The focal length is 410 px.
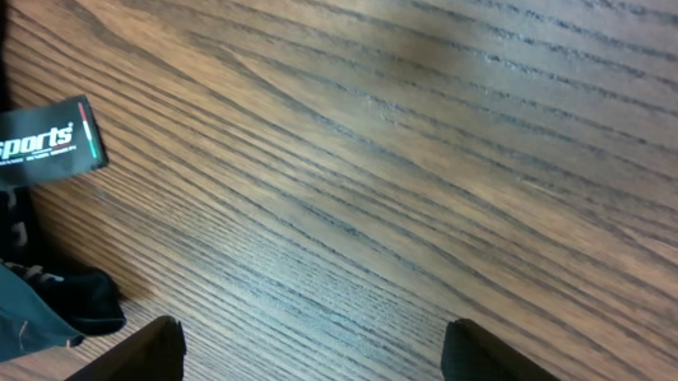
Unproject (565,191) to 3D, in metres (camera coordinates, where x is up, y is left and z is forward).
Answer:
(0.000, -0.070, 0.133)

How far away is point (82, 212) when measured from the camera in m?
0.171

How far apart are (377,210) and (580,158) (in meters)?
0.064

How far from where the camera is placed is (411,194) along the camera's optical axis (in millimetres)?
142

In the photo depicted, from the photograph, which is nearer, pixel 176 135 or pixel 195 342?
pixel 176 135

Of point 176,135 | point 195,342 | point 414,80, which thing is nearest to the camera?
point 414,80

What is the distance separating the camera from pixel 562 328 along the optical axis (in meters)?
0.144

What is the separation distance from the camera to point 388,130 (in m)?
0.138

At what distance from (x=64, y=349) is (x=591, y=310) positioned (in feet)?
0.745

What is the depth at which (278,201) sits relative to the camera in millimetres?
152

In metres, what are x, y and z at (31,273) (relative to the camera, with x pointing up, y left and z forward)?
(-0.033, 0.124, 0.158)

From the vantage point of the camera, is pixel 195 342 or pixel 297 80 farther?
pixel 195 342

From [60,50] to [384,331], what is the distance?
0.544ft

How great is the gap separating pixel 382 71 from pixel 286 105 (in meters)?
0.035

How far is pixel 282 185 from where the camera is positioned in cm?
15.0

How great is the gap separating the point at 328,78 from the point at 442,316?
93mm

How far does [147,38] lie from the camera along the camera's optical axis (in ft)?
0.479

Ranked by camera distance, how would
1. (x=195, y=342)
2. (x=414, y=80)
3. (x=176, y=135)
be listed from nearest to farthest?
(x=414, y=80) < (x=176, y=135) < (x=195, y=342)

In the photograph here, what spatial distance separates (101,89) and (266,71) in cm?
6.9

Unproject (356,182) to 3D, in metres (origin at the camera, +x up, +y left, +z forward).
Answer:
(0.003, -0.006, 0.145)

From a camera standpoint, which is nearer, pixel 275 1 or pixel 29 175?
pixel 275 1

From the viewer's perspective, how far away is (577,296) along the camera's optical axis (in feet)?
0.460

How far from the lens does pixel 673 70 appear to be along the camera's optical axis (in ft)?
0.393
